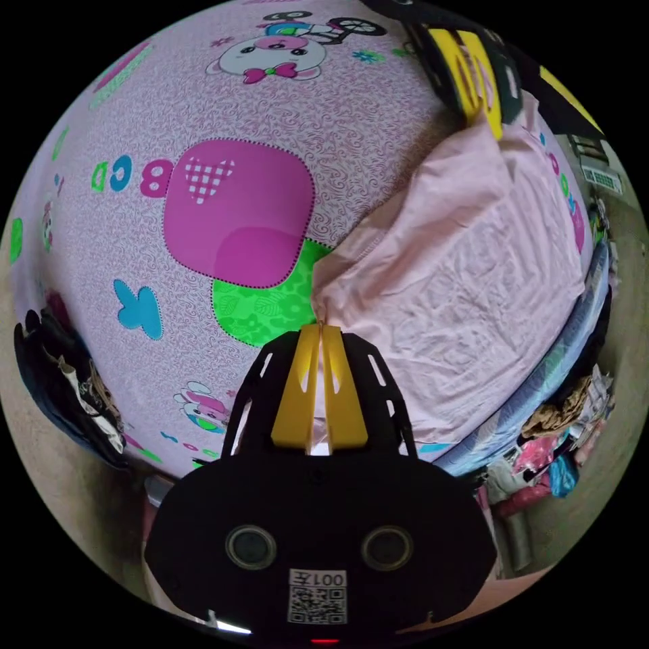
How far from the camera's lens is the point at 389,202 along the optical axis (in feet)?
0.46

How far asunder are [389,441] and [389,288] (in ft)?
0.51

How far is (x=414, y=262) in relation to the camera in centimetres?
16.7

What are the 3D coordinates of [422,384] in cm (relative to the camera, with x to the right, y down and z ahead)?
(14.6, 8.6, 26.8)

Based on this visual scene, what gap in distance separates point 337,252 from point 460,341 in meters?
0.21

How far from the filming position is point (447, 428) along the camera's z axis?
36.7 cm

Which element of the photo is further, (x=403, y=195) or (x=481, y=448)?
(x=481, y=448)

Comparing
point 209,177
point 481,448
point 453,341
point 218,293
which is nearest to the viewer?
point 209,177

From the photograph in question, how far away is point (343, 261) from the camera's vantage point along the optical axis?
0.540 feet

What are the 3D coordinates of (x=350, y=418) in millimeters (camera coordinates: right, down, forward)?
(8, 35, 70)

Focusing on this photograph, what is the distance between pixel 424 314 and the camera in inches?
8.27

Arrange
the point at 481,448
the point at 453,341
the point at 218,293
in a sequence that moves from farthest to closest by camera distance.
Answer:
the point at 481,448 → the point at 453,341 → the point at 218,293

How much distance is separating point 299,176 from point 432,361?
0.28 meters

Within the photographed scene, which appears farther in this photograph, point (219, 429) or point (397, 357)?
point (219, 429)

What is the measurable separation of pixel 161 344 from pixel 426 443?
58.7 cm

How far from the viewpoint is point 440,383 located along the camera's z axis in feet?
0.89

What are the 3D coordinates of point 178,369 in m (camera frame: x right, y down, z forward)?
(-0.223, 0.060, 0.226)

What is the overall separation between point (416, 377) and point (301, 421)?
0.24 metres

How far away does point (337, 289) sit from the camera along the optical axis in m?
0.18

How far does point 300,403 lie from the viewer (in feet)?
0.24

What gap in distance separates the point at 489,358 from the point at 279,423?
0.36 m

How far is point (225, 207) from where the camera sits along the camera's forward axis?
0.433ft

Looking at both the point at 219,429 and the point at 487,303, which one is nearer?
the point at 487,303
